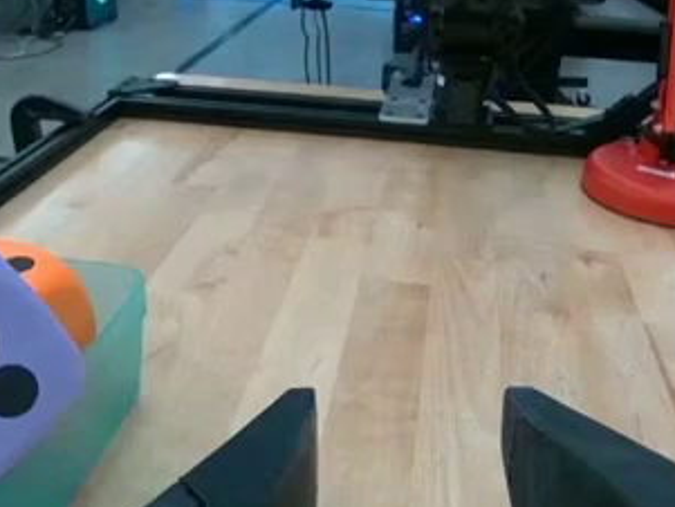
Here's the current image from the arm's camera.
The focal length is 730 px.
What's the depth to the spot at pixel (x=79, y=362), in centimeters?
22.6cm
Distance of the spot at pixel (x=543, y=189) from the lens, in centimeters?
65.6cm
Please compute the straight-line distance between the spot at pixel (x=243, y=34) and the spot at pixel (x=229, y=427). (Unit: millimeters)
4377mm
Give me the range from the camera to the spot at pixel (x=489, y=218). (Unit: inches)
23.6in
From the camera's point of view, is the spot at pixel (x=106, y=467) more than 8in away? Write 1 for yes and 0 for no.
1
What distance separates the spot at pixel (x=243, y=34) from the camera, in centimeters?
447.9cm
